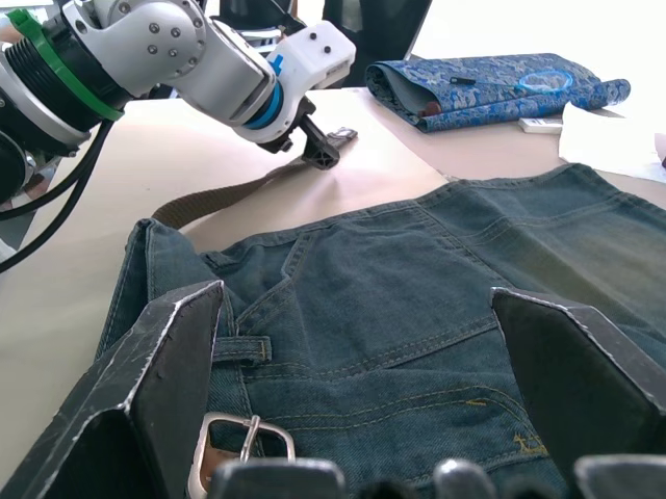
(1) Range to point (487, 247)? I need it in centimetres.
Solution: 34.5
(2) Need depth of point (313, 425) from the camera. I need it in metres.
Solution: 0.205
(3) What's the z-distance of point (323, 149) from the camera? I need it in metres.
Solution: 0.415
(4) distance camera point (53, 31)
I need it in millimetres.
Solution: 219
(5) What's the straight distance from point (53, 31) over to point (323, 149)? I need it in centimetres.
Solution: 24.3
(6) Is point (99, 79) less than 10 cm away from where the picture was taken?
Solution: no
